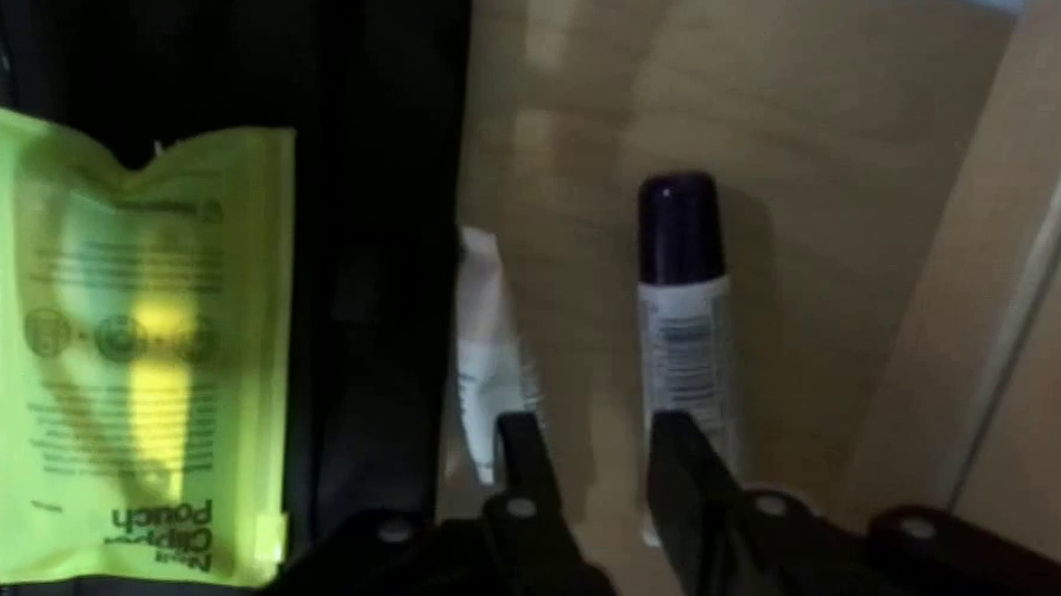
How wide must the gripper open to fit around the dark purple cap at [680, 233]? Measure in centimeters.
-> 1.6 cm
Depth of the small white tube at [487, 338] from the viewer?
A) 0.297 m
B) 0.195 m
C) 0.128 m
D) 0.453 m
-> B)
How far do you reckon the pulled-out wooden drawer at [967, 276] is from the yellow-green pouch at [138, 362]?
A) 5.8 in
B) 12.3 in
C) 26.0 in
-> A)
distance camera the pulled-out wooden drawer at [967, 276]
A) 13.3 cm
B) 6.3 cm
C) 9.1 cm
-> A)
